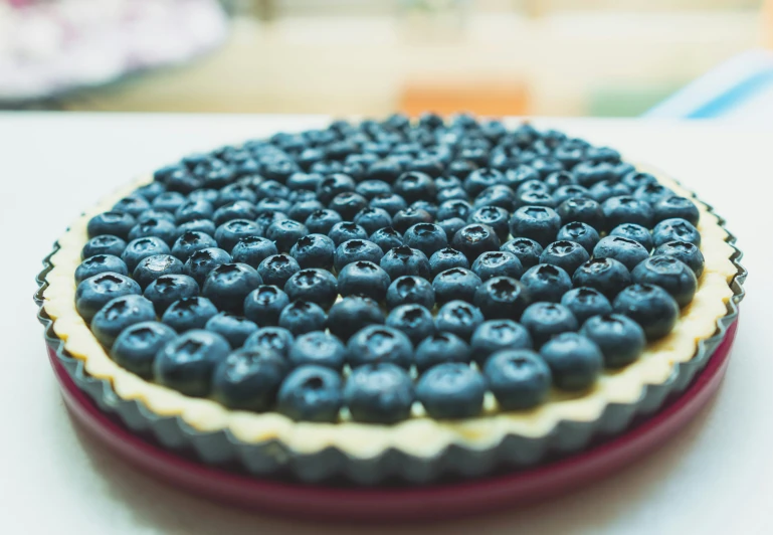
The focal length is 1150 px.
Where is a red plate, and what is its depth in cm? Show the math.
Location: (401, 497)
Edges: (89, 431), (693, 416)
Size in the image = sqrt((693 - 89)^2 + (431 - 416)^2) = 604 px
Actual size ≈ 15.5 cm
Distance from the camera = focal length * actual size / size in the image = 1150 * 15.5 / 604 = 29.5 cm
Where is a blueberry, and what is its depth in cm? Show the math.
Location: (190, 362)
Edges: (158, 382), (224, 339)
Size in the image = sqrt((224 - 158)^2 + (382 - 339)^2) = 79 px
Actual size ≈ 2.1 cm
Distance from the camera = focal length * actual size / size in the image = 1150 * 2.1 / 79 = 30.6 cm
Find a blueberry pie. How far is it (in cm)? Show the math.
Location: (393, 300)
Edges: (41, 315), (740, 280)
Size in the image = sqrt((740 - 41)^2 + (315 - 280)^2) = 700 px
Actual size ≈ 20.6 cm
Distance from the camera = focal length * actual size / size in the image = 1150 * 20.6 / 700 = 33.8 cm
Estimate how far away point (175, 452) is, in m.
0.302
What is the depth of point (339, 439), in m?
0.285
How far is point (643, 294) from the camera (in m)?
0.328
